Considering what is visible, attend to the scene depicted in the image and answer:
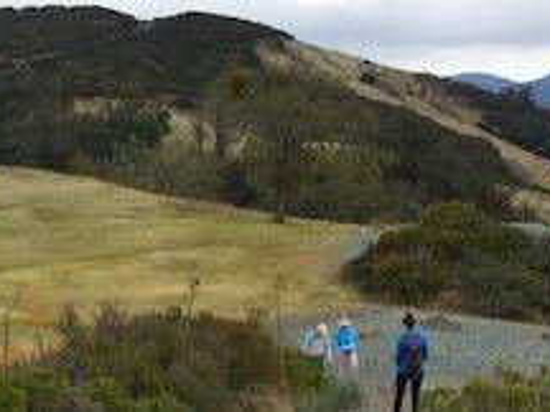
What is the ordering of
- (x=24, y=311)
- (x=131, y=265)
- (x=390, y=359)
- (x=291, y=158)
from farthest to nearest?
(x=291, y=158) → (x=131, y=265) → (x=24, y=311) → (x=390, y=359)

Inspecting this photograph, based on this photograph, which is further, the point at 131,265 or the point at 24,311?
the point at 131,265

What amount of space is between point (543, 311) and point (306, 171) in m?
15.4

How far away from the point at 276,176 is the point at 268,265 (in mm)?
9382

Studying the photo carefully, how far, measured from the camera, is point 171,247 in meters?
44.9

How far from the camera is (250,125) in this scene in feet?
168

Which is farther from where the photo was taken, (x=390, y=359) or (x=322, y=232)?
(x=322, y=232)

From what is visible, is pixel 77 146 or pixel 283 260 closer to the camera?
pixel 283 260

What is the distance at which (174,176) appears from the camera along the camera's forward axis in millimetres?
67676

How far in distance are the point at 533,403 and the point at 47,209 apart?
36659 mm

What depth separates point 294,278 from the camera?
39891 mm

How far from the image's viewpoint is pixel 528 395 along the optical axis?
1751cm

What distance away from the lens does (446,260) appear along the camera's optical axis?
134 ft

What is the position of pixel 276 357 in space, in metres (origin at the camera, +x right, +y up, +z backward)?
(0.01, -2.06, -21.05)

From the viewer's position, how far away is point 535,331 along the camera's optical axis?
1296 inches

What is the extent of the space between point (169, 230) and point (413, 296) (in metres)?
12.4

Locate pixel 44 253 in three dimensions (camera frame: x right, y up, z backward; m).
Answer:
(-6.72, -1.38, -44.56)

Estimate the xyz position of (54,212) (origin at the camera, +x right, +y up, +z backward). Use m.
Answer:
(-7.47, -0.22, -51.87)

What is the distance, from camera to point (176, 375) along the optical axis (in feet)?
59.1

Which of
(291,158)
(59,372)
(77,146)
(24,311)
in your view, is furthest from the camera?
(77,146)

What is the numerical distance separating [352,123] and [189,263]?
1173 cm

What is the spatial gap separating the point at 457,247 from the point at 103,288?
32.4 ft

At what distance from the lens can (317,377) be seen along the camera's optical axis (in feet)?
70.6
